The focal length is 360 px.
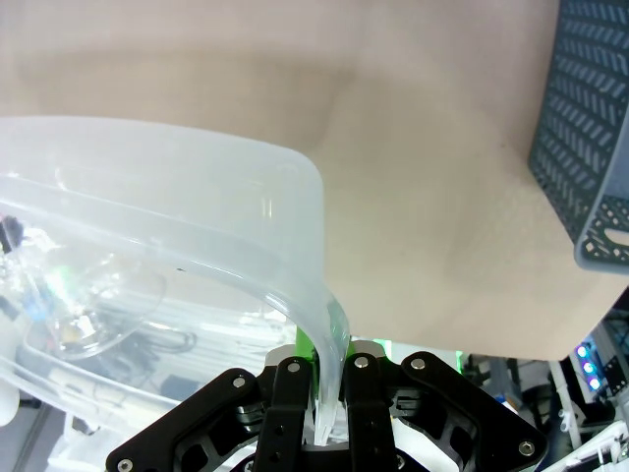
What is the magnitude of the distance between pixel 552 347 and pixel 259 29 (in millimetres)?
563

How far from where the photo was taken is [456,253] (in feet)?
1.178

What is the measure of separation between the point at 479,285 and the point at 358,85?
0.263 m

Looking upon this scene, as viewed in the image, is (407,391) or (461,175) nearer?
(407,391)

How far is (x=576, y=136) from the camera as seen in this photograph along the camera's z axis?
0.670 ft

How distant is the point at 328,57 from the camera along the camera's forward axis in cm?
25.7

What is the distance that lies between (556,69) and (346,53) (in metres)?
0.180

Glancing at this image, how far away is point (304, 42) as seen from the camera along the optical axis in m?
0.251

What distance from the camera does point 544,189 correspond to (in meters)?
0.260

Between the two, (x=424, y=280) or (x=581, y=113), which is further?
(x=424, y=280)

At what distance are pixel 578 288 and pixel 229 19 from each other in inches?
19.43

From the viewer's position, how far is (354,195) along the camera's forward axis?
33.2cm

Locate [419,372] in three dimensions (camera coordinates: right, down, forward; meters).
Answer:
(0.033, 0.041, 0.105)

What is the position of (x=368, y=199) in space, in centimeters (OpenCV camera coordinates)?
(5.0, -4.1, 33.2)

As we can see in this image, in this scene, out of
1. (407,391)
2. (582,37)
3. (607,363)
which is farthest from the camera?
(607,363)

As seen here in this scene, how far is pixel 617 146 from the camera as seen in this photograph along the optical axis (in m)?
0.157

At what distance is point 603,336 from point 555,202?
4.873 feet

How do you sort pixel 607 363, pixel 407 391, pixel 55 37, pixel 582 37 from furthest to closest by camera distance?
1. pixel 607 363
2. pixel 55 37
3. pixel 582 37
4. pixel 407 391

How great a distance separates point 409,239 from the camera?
35.5 centimetres

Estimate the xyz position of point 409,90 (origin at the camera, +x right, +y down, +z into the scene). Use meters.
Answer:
(0.077, -0.124, 0.266)

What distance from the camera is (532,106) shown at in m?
0.258

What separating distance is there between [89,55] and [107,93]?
0.045m

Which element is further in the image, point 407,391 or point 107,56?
point 107,56
